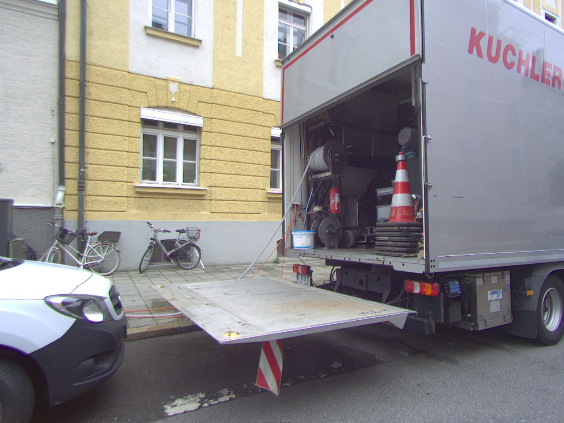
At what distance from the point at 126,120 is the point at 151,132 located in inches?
27.2

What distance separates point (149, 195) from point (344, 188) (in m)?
5.10

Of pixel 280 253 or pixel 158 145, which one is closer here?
pixel 280 253

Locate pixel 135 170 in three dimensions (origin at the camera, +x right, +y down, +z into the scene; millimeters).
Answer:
(-3588, -954, 8426)

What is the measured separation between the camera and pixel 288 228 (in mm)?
5059

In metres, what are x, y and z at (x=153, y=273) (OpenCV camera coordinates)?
(-2.99, 1.37, 7.98)

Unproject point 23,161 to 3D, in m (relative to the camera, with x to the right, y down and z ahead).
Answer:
(-5.53, -1.03, 7.31)

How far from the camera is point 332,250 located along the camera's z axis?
13.9 ft

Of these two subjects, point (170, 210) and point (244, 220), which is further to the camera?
point (244, 220)

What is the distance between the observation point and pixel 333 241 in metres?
5.23

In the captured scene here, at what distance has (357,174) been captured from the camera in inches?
241

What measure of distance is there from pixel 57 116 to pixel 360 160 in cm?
658

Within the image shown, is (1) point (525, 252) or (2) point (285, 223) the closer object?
(1) point (525, 252)

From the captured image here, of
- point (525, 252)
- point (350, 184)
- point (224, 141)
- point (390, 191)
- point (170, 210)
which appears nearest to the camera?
point (390, 191)

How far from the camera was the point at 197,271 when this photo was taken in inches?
323

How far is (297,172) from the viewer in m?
5.46

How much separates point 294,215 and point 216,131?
4.95 m

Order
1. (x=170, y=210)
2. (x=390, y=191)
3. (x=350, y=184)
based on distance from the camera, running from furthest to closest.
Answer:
(x=170, y=210), (x=350, y=184), (x=390, y=191)

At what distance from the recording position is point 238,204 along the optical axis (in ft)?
32.0

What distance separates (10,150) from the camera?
7.20m

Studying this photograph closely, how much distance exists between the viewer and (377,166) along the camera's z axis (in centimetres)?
636

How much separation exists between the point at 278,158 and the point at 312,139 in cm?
58

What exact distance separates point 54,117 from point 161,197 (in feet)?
9.31
